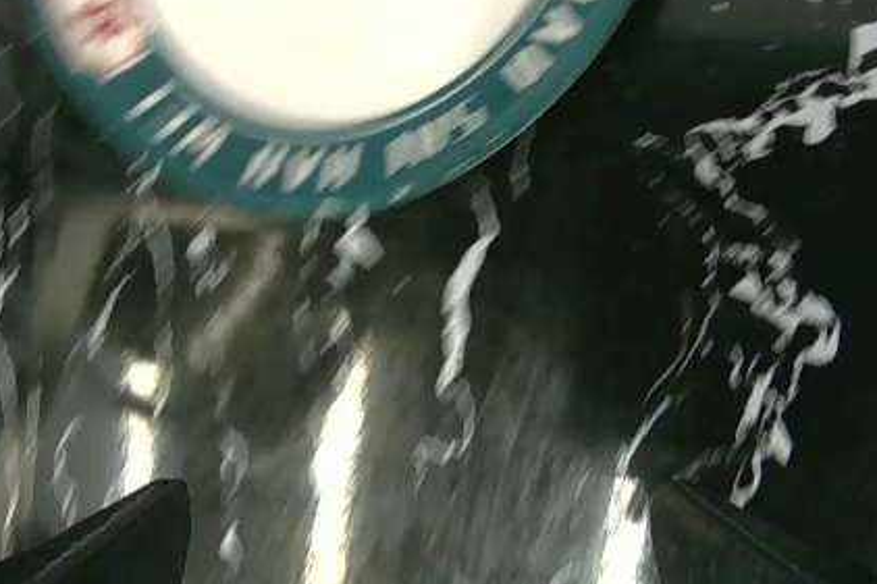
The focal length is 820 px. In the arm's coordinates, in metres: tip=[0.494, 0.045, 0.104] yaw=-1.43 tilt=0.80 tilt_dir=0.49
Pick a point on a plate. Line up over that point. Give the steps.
Plate: pixel (306, 50)
Where the gripper would land: (535, 414)
Gap right in the picture ≈ -0.069 m
Gap up in the picture ≈ 0.109 m
Picture right, in the arm's axes = (cos(yaw), sin(yaw)) = (cos(-1.43), sin(-1.43)) = (0.140, -0.990)
Picture up, in the arm's axes = (-sin(yaw), cos(yaw)) = (0.990, 0.140)
Move = gap right × picture right + gap up × picture up = -0.069 × (0.140, -0.990) + 0.109 × (0.990, 0.140) = (0.098, 0.084) m
New position = tip + move = (0.494, 0.045) + (0.098, 0.084) = (0.592, 0.129) m
Distance to move = √(0.098² + 0.084²) = 0.129 m
Lined up to begin with (within 0.02 m)? 0.129 ≥ 0.02, so no
